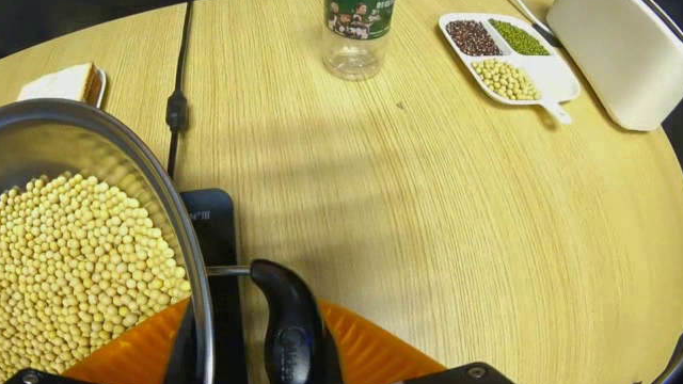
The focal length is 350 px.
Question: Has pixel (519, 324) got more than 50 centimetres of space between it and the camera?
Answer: No

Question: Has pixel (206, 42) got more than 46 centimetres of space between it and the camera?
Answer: No

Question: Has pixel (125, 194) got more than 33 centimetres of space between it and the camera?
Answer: No

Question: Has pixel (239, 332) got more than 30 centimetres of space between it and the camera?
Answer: No

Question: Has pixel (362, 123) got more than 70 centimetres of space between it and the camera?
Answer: No

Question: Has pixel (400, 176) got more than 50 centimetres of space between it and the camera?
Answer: No

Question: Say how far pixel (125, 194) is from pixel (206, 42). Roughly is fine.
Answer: 27 centimetres

